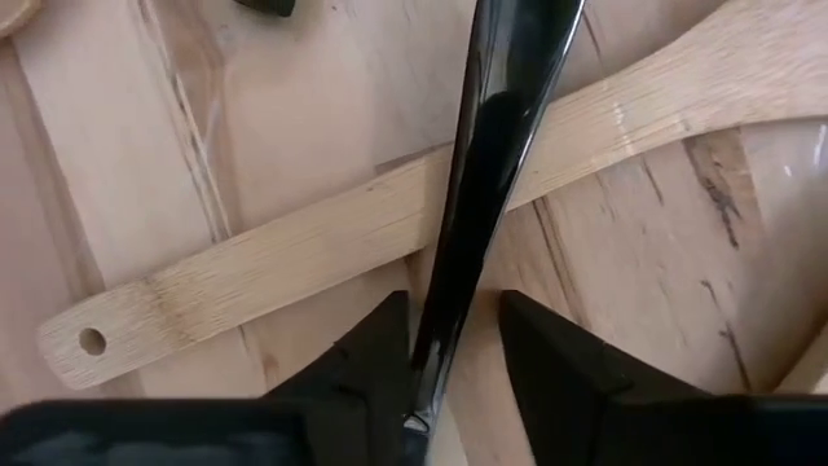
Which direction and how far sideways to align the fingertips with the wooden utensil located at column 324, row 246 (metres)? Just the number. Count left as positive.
0.035

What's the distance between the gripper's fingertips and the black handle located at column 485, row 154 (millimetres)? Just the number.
41

